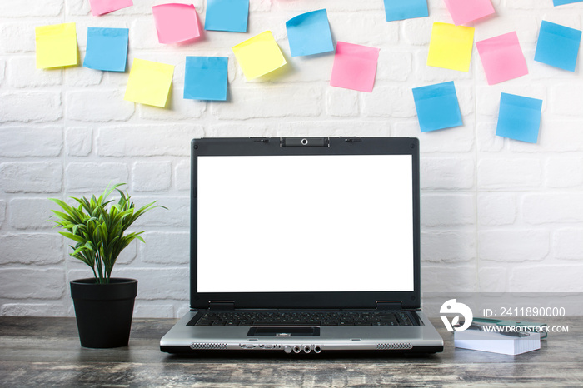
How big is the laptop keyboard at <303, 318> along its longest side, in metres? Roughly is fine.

0.32 metres.

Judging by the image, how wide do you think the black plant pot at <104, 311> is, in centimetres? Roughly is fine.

Roughly 9 centimetres.

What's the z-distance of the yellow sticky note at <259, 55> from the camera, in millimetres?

Roughly 1322 millimetres from the viewpoint.

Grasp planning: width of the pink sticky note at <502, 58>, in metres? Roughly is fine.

About 0.08 metres, judging by the image.

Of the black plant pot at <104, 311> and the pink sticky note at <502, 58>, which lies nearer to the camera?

Pretty sure it's the black plant pot.

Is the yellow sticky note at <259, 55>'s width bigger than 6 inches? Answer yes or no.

No.

